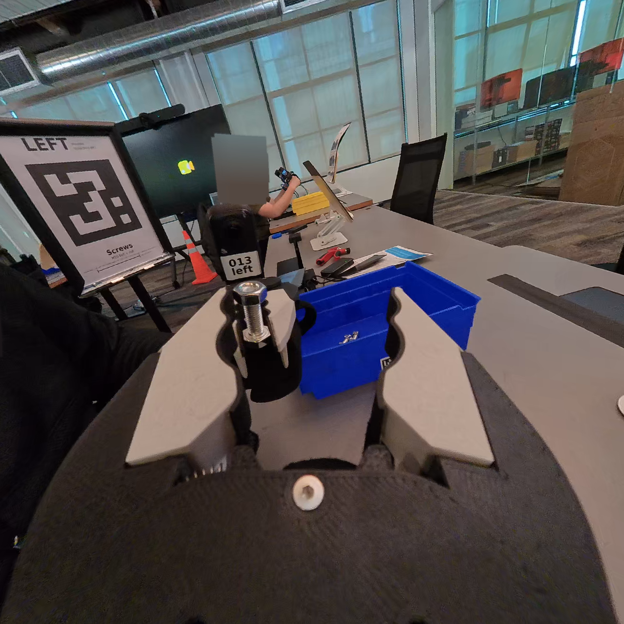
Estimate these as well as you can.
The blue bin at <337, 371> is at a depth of 39.7 cm.
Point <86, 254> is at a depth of 55.7 cm.
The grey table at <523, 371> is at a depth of 37.9 cm.
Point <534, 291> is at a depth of 53.2 cm.
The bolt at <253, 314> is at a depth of 15.2 cm.
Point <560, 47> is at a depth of 394.7 cm.
